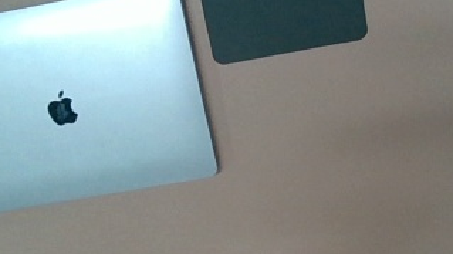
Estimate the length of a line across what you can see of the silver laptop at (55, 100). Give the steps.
Real size ≈ 21.1 cm
Edge pixels: (38, 5), (74, 198)
Size in pixels = √((74 − 38)² + (198 − 5)²) = 196 px
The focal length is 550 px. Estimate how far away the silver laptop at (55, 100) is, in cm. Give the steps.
Distance from the camera = focal length × real size ÷ size in pixels = 550 × 21.1 ÷ 196 = 59.2 cm
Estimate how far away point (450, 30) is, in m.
0.574
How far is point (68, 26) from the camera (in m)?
0.565
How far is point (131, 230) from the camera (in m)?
0.631
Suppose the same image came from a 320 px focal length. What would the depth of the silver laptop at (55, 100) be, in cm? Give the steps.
Distance from the camera = focal length × real size ÷ size in pixels = 320 × 21.1 ÷ 196 = 34.4 cm
